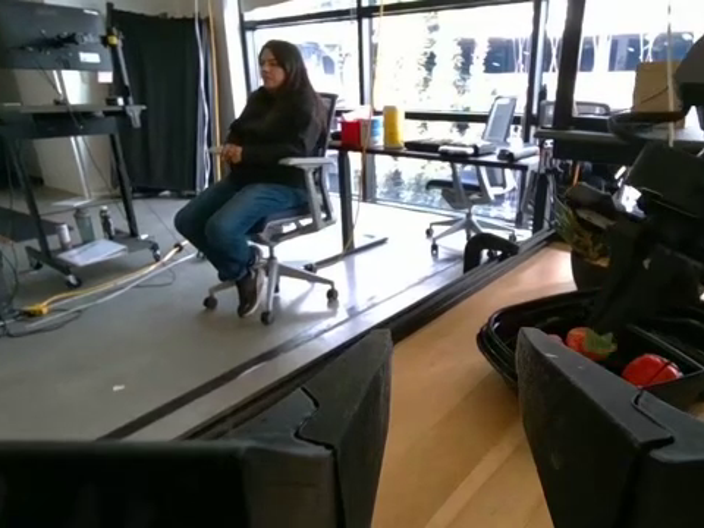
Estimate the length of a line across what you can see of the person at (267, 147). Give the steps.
Physical size ≈ 100.8 cm
Endpoints: (214, 266), (304, 67)
Size in the image = √((304 - 214)² + (266 - 67)²) = 218 px
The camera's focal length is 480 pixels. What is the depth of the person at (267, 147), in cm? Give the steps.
Distance from the camera = focal length × physical size / size in the image = 480 × 100.8 / 218 = 221.9 cm
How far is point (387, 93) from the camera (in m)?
3.67
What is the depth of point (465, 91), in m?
3.47
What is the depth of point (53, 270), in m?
2.95
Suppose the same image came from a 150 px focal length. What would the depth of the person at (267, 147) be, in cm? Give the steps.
Distance from the camera = focal length × physical size / size in the image = 150 × 100.8 / 218 = 69.4 cm
